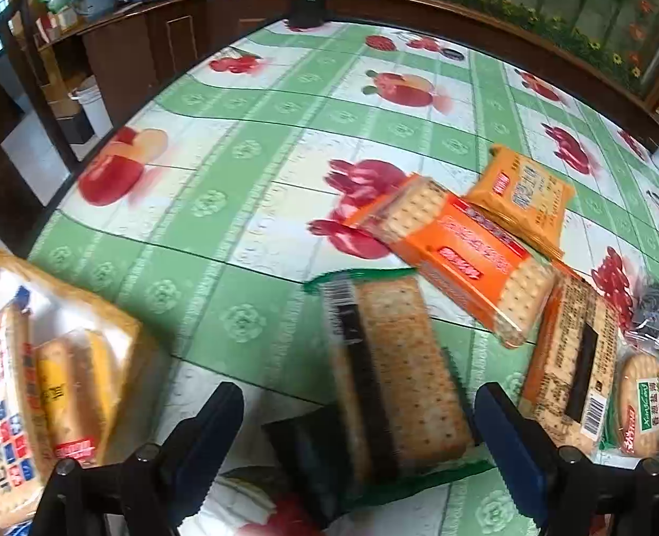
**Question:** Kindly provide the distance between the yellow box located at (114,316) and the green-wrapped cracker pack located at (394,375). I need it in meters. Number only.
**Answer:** 0.124

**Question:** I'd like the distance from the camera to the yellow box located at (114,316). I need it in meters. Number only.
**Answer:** 0.111

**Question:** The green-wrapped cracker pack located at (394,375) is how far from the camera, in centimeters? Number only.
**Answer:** 13.7

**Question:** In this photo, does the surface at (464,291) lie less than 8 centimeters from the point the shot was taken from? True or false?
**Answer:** false

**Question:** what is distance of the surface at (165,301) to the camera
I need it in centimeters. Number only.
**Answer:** 16.4

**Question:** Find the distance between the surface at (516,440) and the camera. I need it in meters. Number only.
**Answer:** 0.070

